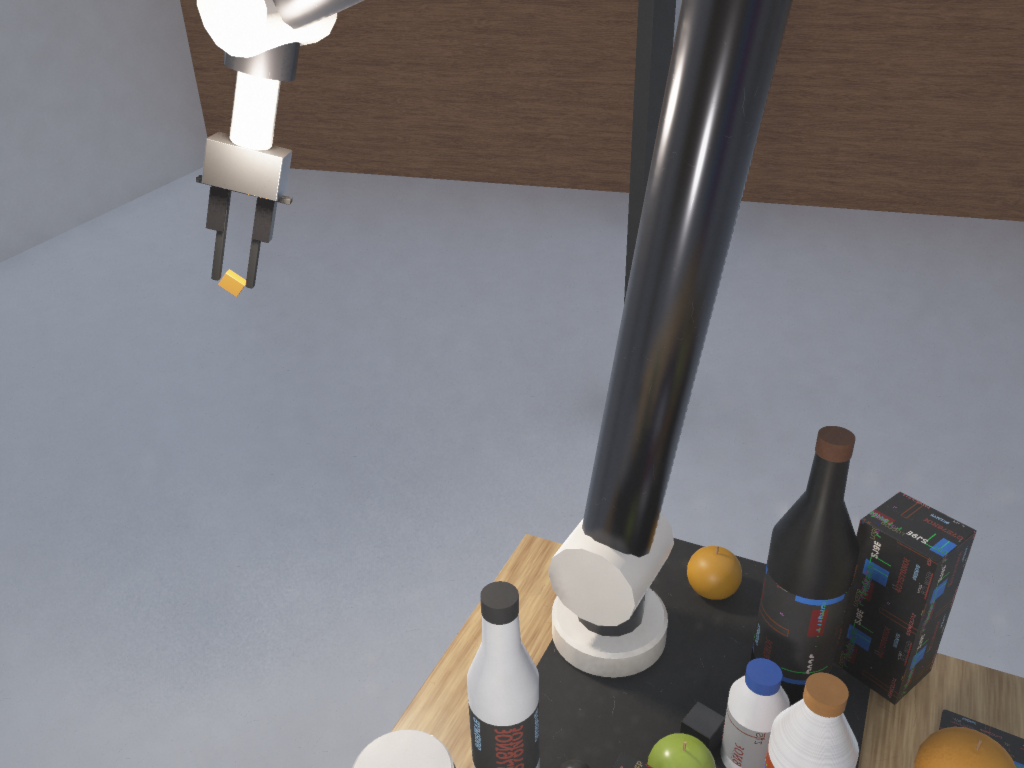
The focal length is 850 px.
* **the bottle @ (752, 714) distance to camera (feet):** 2.4
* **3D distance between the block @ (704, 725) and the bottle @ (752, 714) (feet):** 0.2
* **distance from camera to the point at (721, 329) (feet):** 9.4
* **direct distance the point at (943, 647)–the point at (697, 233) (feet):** 4.6
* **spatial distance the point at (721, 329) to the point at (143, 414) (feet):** 6.0
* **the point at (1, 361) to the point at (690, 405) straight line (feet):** 7.3
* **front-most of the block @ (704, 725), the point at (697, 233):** point at (697, 233)
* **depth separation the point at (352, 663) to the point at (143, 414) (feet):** 2.7
